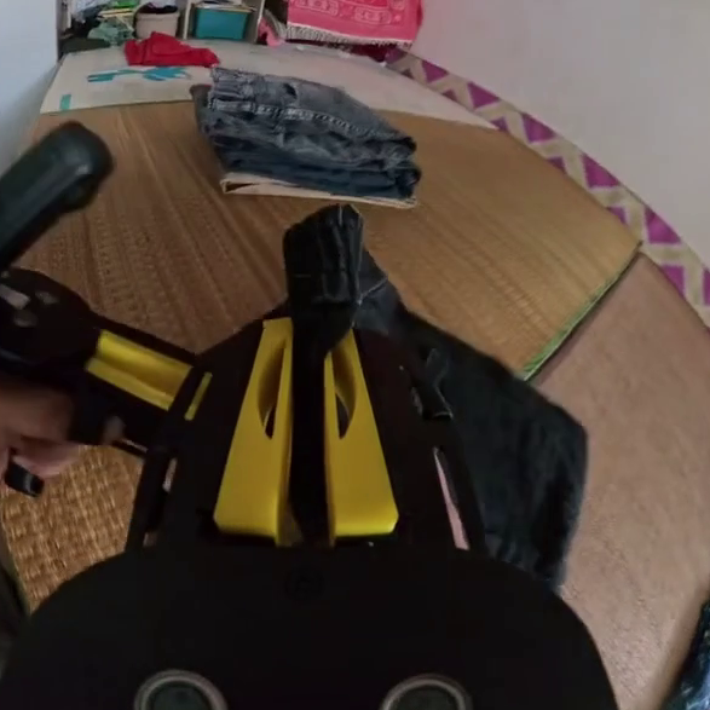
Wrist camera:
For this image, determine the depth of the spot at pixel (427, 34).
Roughly 185.1 cm.

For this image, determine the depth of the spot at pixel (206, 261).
Roughly 44.1 cm.

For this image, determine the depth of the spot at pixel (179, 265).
Roughly 42.3 cm.

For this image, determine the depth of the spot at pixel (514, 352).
Roughly 57.7 cm.

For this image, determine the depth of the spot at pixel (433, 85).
Roughly 201.5 cm.

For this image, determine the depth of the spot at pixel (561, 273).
Roughly 83.8 cm.

